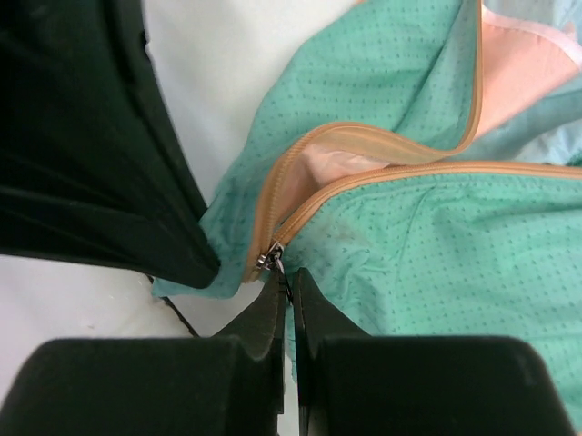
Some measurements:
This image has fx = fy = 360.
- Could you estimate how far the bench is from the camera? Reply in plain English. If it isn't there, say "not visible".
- not visible
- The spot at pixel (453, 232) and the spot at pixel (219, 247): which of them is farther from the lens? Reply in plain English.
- The spot at pixel (453, 232) lies farther out.
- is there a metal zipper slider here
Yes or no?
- yes
